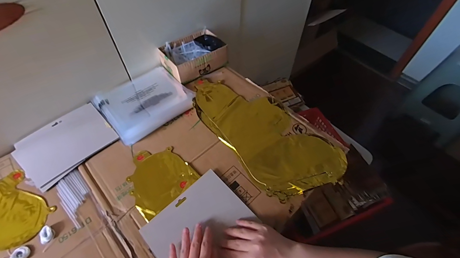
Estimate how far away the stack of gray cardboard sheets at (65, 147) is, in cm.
59.6
